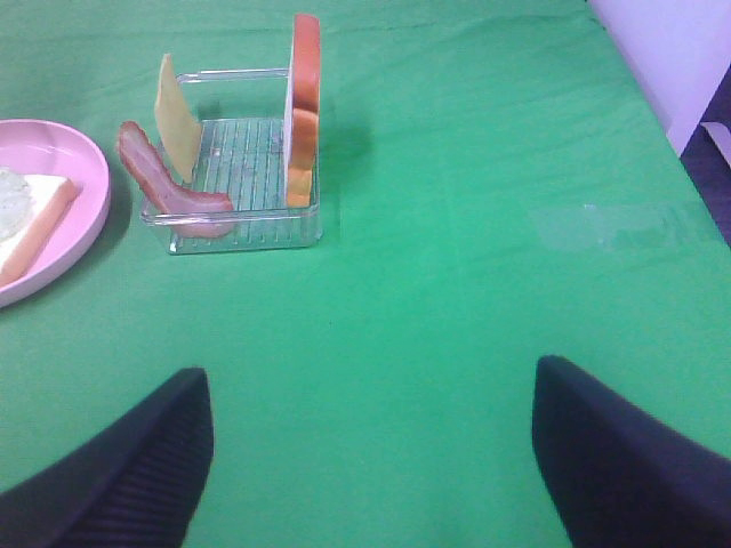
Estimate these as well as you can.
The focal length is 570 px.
> What's the horizontal offset of the cheese slice @ column 178, row 130 from the tool tip in this view?
1. right 6.1in
2. left 6.1in
2
> How far off is the bacon strip @ column 141, row 159 from the hand's fingertips?
1. 14.6in
2. 26.0in
3. 8.2in
1
> How far does the hand need to go straight ahead to be even with the green cloth @ column 514, row 216?
1. 14.2in
2. 27.1in
3. 98.5in
4. 51.7in
1
> Say whether the arm needs to shift left or right to align with the green cloth @ column 514, row 216.
1. left
2. right
2
> if the hand moves 12in straight ahead, does it still fall short of the cheese slice @ column 178, row 130
1. Yes
2. No
1
